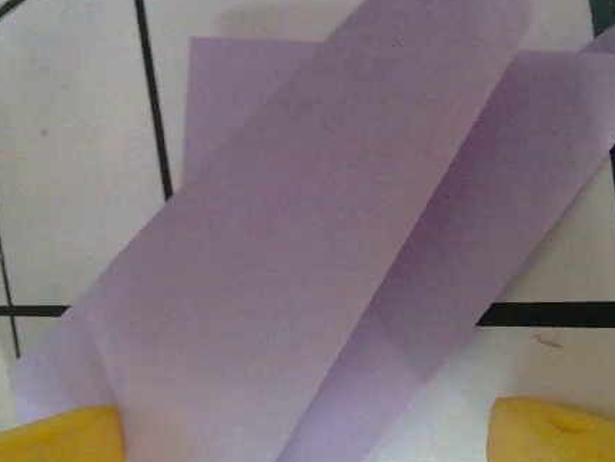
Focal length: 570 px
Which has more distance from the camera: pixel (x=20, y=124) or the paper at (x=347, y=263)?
pixel (x=20, y=124)
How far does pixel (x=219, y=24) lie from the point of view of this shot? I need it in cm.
12.3 centimetres
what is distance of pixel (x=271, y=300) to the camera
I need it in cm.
10.9 centimetres
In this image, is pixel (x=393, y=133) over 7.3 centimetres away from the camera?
yes
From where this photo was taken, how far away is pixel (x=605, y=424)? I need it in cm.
7.9 centimetres
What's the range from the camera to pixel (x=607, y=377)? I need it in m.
0.085 metres
